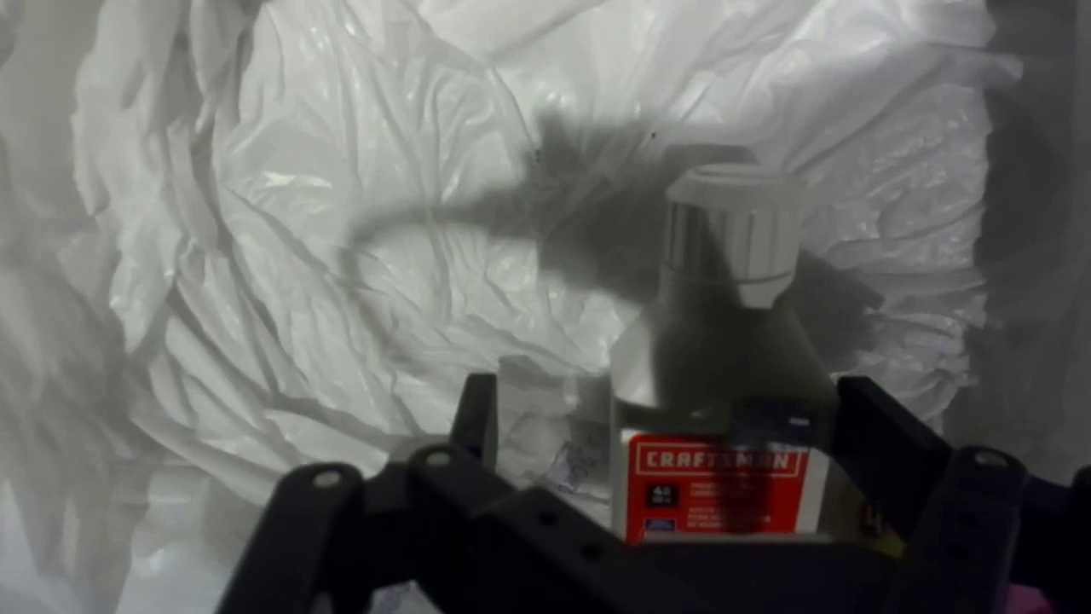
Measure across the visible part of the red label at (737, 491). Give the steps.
Actual size ~ 4.3 cm
Endpoints: (627, 489), (801, 493)
Size in pixels = sqrt((801 - 627)**2 + (493 - 489)**2) = 174 px
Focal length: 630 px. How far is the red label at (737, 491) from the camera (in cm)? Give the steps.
Distance = focal length * actual size / size in pixels = 630 * 4.3 / 174 = 15.6 cm
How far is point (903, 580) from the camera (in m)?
0.077
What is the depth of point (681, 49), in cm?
15.0
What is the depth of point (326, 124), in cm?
16.7
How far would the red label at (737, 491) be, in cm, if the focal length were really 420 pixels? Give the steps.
Distance = focal length * actual size / size in pixels = 420 * 4.3 / 174 = 10.4 cm
